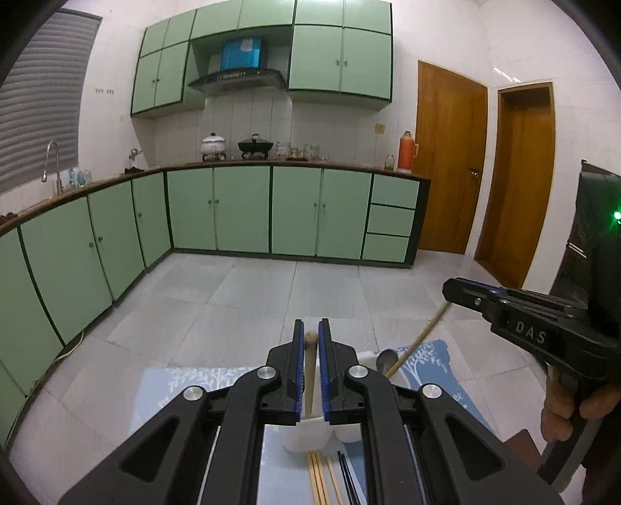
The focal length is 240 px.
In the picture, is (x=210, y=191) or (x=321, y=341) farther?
(x=210, y=191)

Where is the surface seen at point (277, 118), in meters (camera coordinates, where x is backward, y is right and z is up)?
(-1.881, -0.306, 1.336)

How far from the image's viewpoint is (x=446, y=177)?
203.8cm

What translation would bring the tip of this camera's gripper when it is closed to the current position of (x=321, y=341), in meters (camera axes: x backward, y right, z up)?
(0.024, 0.005, -0.001)

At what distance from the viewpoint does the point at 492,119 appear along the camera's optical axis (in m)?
1.620

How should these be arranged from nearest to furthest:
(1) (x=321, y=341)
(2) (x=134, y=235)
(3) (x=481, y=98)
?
(1) (x=321, y=341)
(2) (x=134, y=235)
(3) (x=481, y=98)

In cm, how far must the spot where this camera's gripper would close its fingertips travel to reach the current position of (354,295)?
144.5

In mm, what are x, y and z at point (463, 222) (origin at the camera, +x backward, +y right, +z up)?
(-2240, 1696, 473)

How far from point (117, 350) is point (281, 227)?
140.7 centimetres

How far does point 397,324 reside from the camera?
128.1 cm

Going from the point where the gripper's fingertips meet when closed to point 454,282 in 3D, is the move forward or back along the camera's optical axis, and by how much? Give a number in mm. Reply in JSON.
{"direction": "forward", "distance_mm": 31}

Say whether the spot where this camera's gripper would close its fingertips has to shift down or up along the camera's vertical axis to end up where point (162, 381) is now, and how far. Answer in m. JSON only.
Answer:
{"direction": "down", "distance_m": 0.164}

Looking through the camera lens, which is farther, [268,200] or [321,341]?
[268,200]

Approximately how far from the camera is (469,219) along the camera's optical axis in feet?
7.284

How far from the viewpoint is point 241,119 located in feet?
6.160

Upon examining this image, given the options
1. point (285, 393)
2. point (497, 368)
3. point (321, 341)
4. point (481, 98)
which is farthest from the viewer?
point (481, 98)

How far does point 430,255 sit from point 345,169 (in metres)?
1.352

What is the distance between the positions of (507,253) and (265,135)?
268.7 centimetres

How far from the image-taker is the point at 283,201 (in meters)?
1.701

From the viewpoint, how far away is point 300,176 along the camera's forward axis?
1617 millimetres

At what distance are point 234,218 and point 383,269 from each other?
126.4cm

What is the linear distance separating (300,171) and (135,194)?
1215mm

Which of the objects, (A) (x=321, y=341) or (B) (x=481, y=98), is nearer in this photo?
(A) (x=321, y=341)

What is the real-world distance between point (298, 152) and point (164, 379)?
175.7 cm

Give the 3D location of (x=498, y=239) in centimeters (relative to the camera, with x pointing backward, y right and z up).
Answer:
(-201.1, 205.7, 27.8)

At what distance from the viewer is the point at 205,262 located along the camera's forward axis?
1806 mm

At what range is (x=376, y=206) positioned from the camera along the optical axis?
1.686 metres
